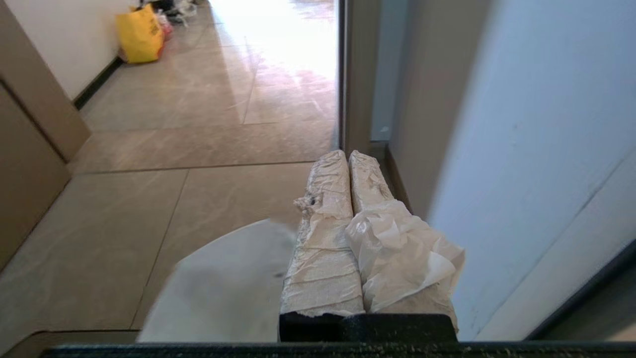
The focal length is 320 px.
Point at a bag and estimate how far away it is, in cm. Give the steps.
Position in the image: (140, 33)
Endpoints: (119, 40), (161, 30)
Size in the image = √((161 - 119)² + (40 - 30)²) = 43 px
Physical size ≈ 22.8 cm
Distance = focal length × physical size / size in the image = 320 × 22.8 / 43 = 169.7 cm
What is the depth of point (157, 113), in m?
1.400
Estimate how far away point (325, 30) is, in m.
2.039
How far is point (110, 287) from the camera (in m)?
0.814
